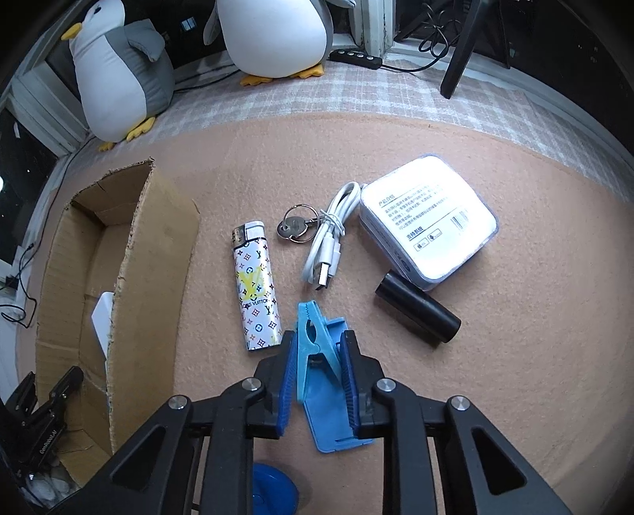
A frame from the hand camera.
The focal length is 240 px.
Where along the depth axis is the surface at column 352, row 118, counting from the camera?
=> Approximately 7.2 inches.
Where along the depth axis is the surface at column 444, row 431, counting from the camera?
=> Approximately 2.4 inches.
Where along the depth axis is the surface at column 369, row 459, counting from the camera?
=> Approximately 4.5 inches.
